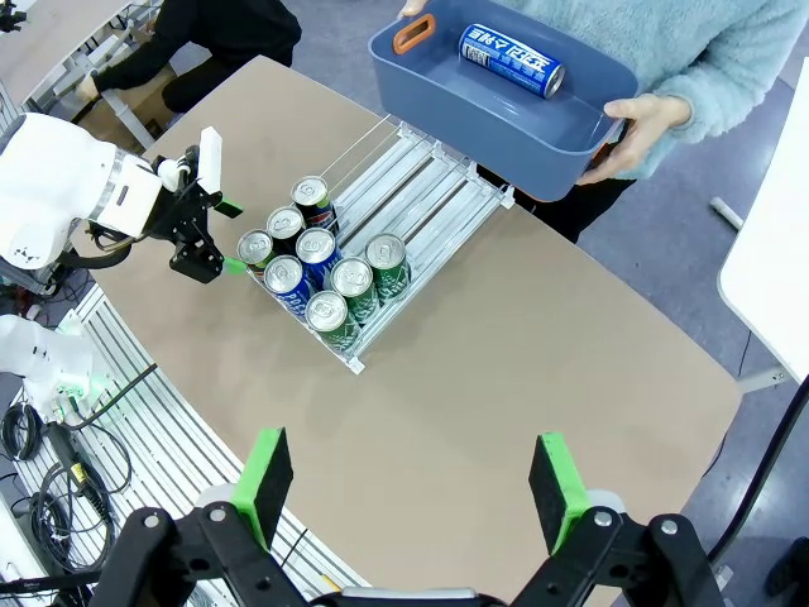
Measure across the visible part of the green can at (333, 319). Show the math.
Real size ≈ 4.6 cm
Opposite edges: (319, 333), (347, 307)
Size in pixels = √((347 − 319)² + (333 − 307)²) = 38 px
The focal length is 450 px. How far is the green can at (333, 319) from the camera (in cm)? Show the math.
Distance from the camera = focal length × real size / size in pixels = 450 × 4.6 / 38 = 54.5 cm
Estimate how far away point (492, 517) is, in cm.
58.2
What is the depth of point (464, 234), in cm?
70.7
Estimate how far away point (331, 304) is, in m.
0.542
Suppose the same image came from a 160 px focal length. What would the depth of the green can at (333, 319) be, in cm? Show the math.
Distance from the camera = focal length × real size / size in pixels = 160 × 4.6 / 38 = 19.4 cm
